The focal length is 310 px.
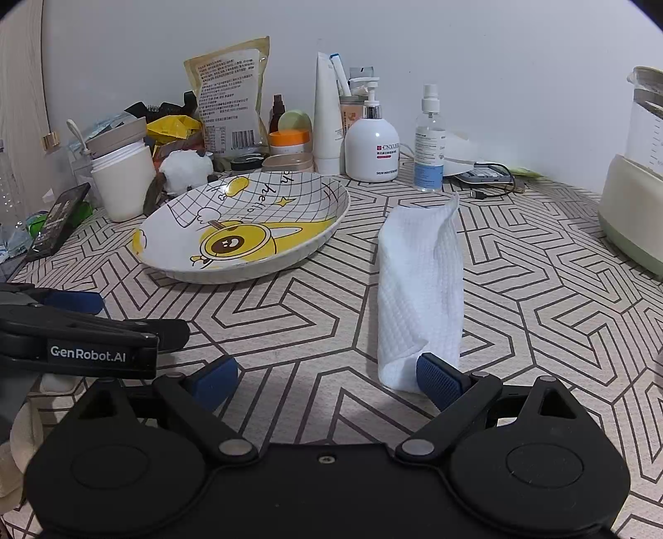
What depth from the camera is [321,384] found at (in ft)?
0.51

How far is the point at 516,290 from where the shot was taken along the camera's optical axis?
0.670 ft

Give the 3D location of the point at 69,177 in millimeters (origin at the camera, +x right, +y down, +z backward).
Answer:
(-499, -219, -419)

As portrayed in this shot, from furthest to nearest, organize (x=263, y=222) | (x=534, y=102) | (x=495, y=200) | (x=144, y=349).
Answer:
(x=534, y=102) → (x=495, y=200) → (x=263, y=222) → (x=144, y=349)

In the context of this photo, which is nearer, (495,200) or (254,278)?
(254,278)

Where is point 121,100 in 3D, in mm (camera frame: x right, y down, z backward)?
(-553, -511, -584)

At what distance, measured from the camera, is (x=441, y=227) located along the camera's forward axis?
251mm

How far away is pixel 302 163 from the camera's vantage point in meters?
0.40

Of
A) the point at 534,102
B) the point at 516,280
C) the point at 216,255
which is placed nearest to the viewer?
the point at 516,280

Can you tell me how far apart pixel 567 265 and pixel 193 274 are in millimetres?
325

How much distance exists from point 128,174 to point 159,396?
1.264 feet

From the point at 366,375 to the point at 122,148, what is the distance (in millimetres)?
403

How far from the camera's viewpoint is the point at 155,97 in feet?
1.85

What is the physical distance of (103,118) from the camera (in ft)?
2.06

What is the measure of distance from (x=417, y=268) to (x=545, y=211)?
0.843 ft

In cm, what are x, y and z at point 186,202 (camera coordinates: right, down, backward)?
(-15.6, -9.7, -31.3)

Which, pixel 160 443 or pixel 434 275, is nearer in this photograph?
pixel 160 443

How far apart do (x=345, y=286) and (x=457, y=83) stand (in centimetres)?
46.8

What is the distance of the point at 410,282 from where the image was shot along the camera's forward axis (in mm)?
207

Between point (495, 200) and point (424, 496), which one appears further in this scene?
point (495, 200)

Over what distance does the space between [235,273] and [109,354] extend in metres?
0.12

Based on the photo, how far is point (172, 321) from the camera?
0.556 feet

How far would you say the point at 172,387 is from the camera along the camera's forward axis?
0.260 ft
